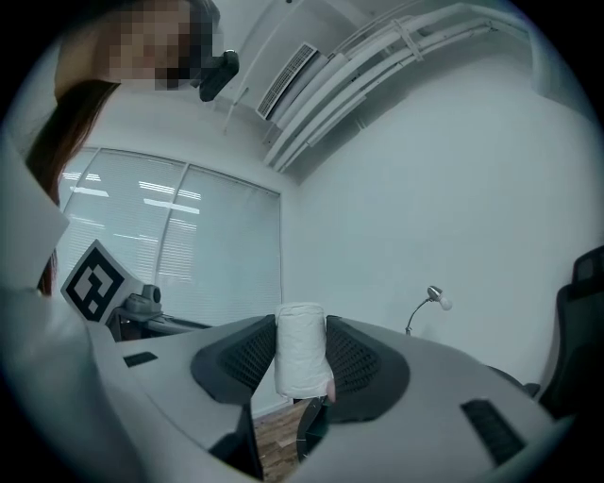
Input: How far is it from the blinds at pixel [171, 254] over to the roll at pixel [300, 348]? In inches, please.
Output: Roughly 49.1 inches.
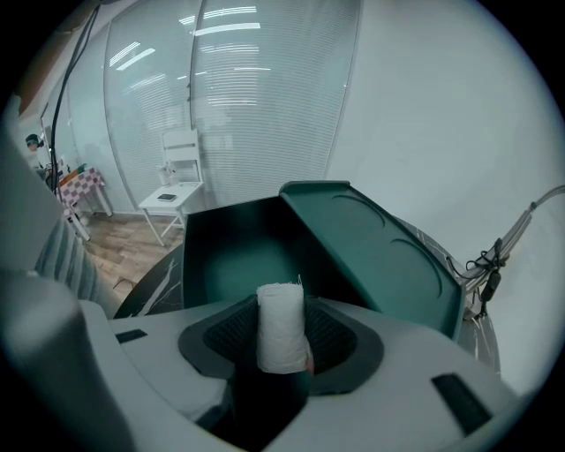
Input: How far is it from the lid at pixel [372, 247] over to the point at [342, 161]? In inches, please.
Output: Roughly 43.0 inches.
